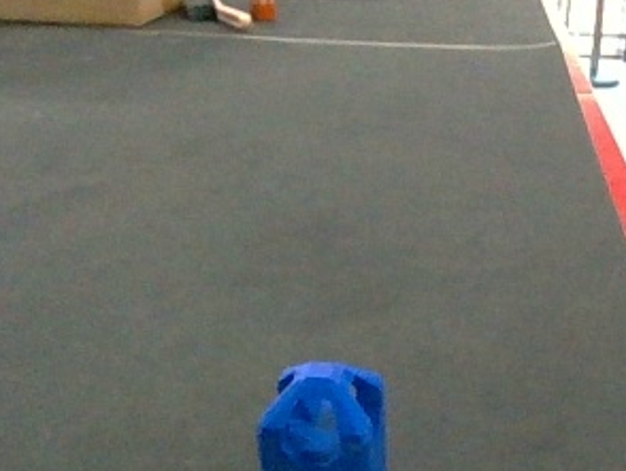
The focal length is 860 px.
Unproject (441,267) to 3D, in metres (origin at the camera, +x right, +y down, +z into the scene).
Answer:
(0.101, 0.025, 0.665)

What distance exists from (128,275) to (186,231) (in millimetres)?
92

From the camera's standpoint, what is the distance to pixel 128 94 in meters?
1.16

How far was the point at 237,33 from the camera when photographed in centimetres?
151.2

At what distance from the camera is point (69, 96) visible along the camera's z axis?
1149 millimetres

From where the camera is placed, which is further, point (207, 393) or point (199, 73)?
point (199, 73)

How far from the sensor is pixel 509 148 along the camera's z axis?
936mm

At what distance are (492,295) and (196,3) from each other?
115.8 cm

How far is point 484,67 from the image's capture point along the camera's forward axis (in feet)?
4.17

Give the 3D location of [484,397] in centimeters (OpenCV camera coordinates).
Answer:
(10.0, 9.5, 48.9)

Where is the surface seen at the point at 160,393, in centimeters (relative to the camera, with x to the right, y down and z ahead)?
(-8.8, 9.4, 51.6)

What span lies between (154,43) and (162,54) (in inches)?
3.07

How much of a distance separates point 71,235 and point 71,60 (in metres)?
0.65

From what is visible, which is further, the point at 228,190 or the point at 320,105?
the point at 320,105

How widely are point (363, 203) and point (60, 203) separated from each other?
271mm

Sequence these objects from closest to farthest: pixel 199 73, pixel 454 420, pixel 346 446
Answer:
pixel 346 446, pixel 454 420, pixel 199 73

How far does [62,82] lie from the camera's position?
47.93 inches

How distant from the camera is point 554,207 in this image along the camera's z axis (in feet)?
2.55

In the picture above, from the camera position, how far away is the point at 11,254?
713 millimetres

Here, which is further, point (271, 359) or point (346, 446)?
point (271, 359)

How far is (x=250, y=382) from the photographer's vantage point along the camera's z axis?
20.49 inches

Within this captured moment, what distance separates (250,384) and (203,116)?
600mm

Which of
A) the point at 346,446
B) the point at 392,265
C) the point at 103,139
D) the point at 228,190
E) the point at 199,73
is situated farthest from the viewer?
the point at 199,73
